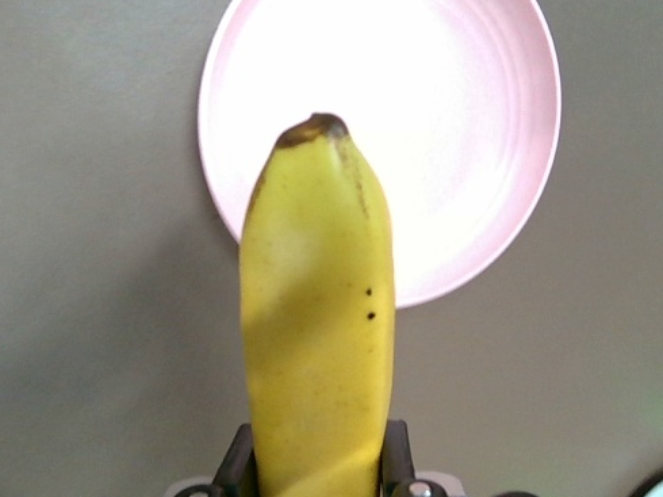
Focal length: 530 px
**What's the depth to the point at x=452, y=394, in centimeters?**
35.8 cm.

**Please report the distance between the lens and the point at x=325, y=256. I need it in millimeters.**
106 mm.

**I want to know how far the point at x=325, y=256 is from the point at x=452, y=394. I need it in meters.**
0.284 m.

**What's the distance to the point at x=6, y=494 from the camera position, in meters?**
0.293 m.

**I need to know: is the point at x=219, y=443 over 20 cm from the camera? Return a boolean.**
True

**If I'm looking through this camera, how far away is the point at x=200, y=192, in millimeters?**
275 mm.

